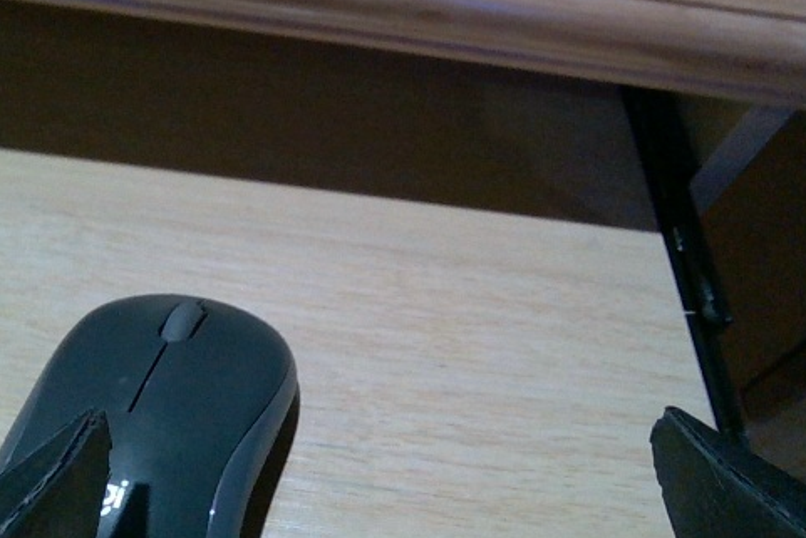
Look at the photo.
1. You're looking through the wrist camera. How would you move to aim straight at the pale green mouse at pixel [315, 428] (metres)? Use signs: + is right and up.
no pale green mouse in this image
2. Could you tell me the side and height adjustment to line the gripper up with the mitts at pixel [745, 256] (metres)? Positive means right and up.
not in frame
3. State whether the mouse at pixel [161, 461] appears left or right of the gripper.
left
